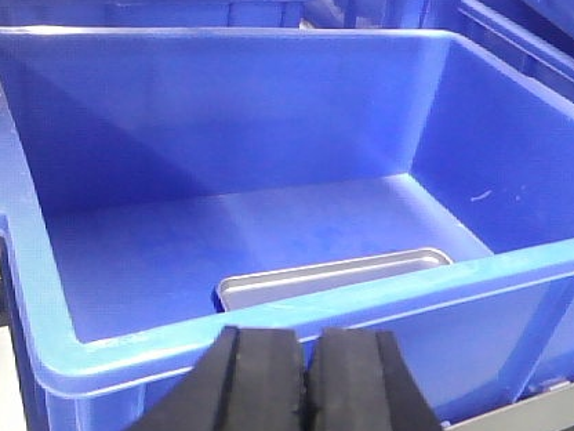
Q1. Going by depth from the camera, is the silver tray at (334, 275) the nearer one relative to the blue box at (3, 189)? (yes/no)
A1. no

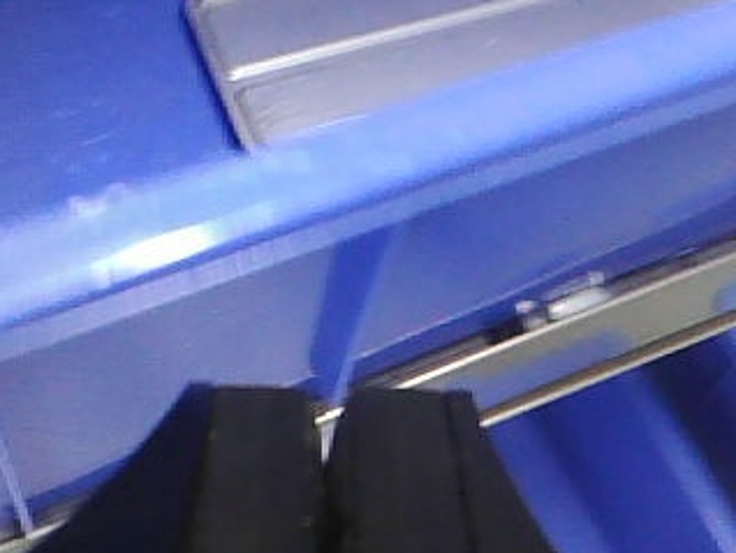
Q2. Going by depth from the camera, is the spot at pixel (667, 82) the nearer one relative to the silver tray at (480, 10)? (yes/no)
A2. yes

